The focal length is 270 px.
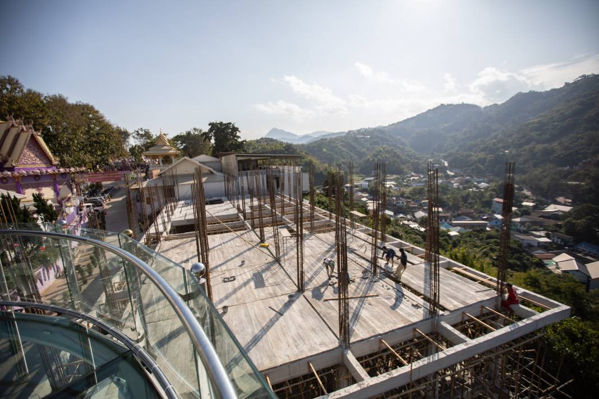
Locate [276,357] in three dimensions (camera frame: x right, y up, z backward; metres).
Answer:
(-0.42, -2.90, -4.88)

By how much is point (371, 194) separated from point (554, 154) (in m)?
36.2

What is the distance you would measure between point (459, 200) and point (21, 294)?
5760cm

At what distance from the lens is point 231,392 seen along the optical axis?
98 cm

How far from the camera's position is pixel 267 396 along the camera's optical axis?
3.44 feet

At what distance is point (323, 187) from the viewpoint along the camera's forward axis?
114 feet

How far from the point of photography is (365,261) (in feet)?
29.2

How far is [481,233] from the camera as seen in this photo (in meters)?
33.4

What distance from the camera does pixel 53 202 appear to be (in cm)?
1609

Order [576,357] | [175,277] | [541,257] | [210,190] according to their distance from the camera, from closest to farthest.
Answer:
[175,277], [576,357], [210,190], [541,257]

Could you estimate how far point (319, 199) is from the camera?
24.9m

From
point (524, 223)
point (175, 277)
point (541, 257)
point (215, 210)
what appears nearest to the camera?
point (175, 277)

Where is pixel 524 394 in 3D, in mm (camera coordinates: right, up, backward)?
(6504, -5660, -7730)

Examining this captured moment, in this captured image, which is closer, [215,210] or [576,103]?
[215,210]

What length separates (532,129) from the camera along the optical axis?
66.3 meters

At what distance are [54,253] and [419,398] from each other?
8.05 meters

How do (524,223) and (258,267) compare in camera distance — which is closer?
(258,267)

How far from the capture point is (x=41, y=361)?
3.25 metres

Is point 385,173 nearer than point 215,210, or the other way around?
point 385,173

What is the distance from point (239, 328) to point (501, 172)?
249 feet

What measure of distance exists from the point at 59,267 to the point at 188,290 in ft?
9.44

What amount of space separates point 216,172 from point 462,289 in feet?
64.5

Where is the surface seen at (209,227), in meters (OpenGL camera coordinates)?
(-4.32, -1.36, -12.82)
